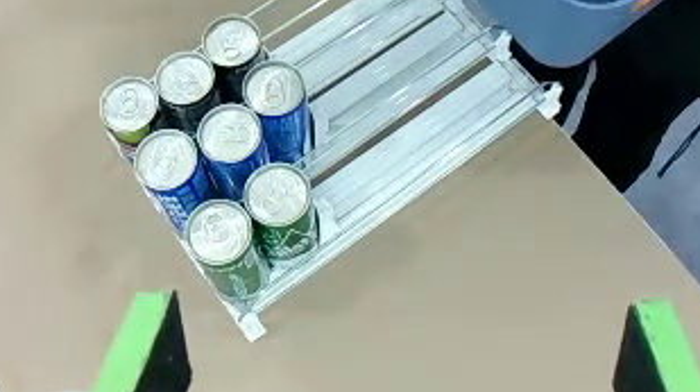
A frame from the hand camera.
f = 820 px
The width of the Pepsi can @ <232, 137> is 4.7 centimeters.
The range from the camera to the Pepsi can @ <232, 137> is 63.8 centimeters.
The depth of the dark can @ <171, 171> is 62.2 centimeters.
